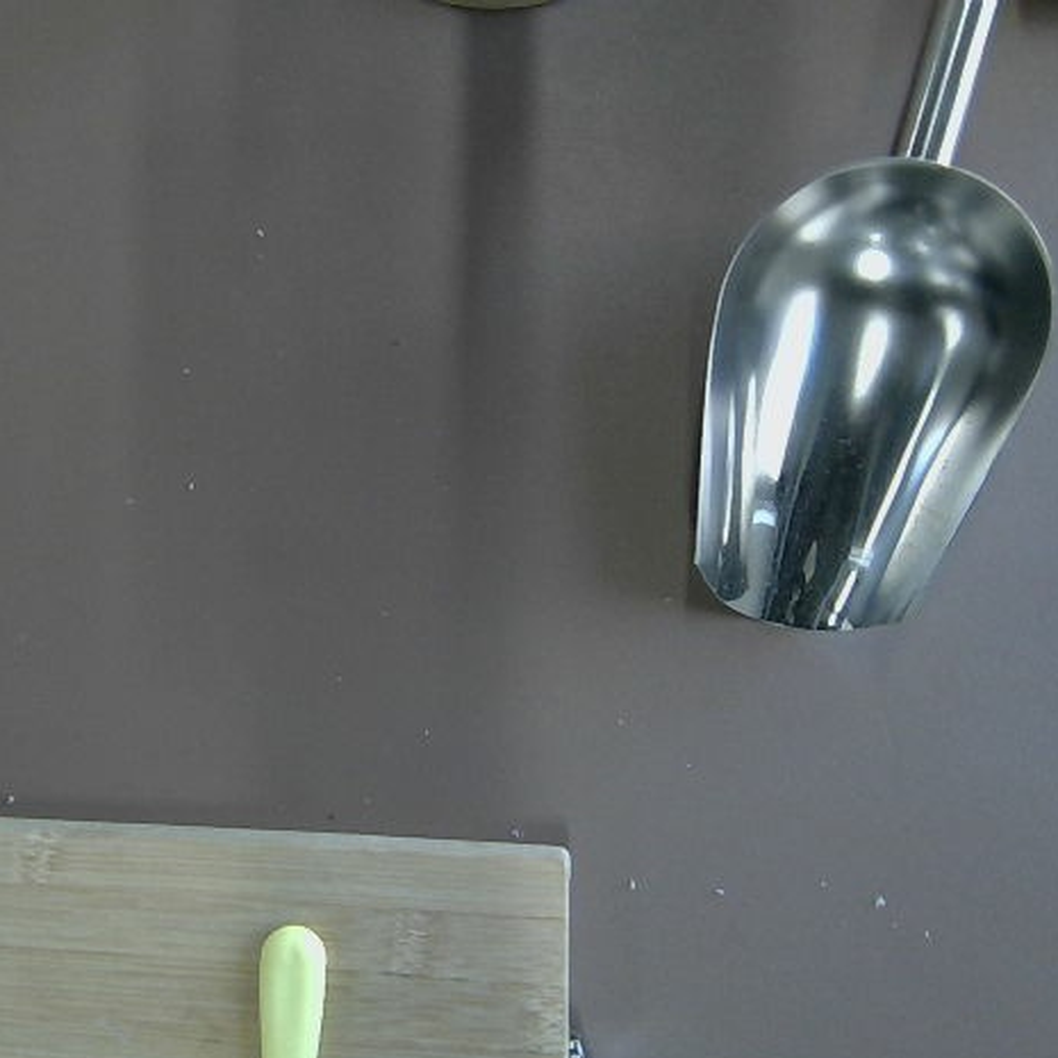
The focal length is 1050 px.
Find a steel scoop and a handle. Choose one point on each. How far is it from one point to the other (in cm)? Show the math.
Steel scoop: pixel (881, 328), depth ≈ 32.6 cm
Handle: pixel (947, 73), depth ≈ 30.6 cm
Gap across the image ≈ 7.1 cm
Depth gap = 32.6 - 30.6 = 2.0 cm
Total distance = sqrt(gap across the image^2 + depth gap^2) = sqrt(7.1^2 + 2.0^2) = 7.4 cm
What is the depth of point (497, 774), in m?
0.364
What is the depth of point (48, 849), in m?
0.369
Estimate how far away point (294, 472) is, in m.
0.378
